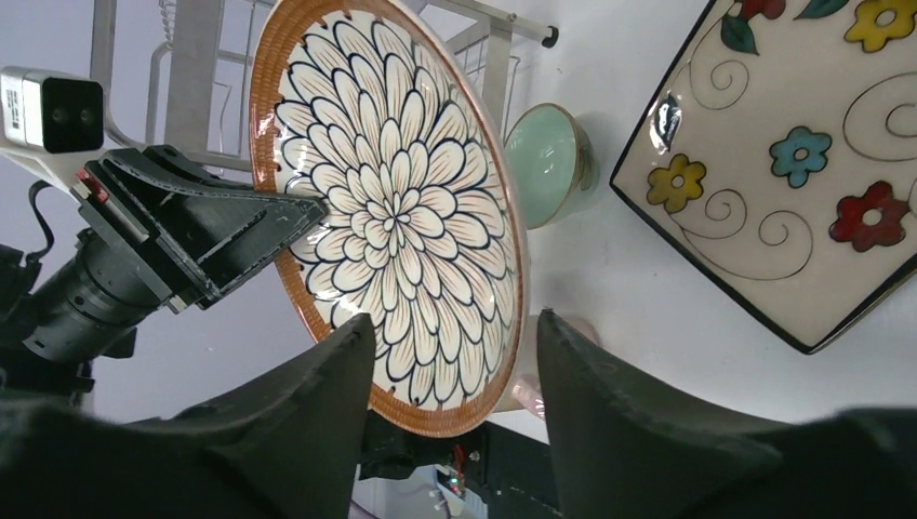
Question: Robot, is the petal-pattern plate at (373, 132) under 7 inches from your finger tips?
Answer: yes

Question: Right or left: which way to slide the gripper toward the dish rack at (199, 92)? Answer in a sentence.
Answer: The dish rack is positioned to the gripper's left.

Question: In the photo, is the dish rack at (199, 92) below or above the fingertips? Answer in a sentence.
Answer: The dish rack at (199, 92) appears above the fingertips in the photo.

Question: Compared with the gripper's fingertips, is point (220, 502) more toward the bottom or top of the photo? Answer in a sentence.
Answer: Point (220, 502) is closer to the bottom edge than the gripper's fingertips.

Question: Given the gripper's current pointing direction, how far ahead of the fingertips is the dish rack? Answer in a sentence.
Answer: For the fingertips to be even with the dish rack, the arm must advance 10.9 inches.

